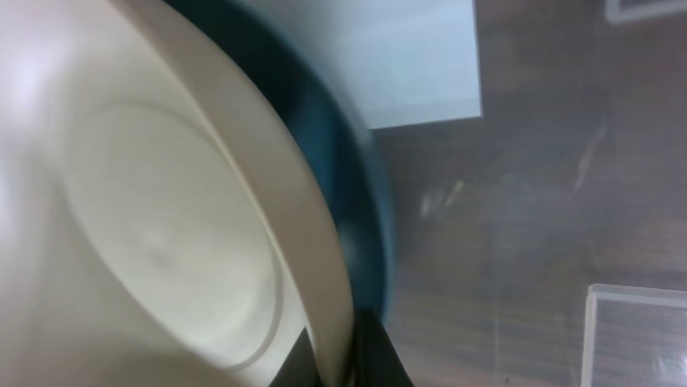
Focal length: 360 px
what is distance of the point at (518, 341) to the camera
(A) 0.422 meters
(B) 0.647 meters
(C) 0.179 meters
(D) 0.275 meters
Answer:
(C) 0.179 meters
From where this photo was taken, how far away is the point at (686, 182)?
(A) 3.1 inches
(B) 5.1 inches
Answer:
(B) 5.1 inches
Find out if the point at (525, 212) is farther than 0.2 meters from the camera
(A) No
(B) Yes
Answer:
(A) No
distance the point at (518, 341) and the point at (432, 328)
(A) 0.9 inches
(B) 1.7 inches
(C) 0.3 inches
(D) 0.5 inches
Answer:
(B) 1.7 inches
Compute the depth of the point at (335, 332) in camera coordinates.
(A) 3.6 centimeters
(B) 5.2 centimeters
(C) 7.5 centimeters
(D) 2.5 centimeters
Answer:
(C) 7.5 centimeters
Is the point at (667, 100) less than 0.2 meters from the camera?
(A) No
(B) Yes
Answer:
(B) Yes
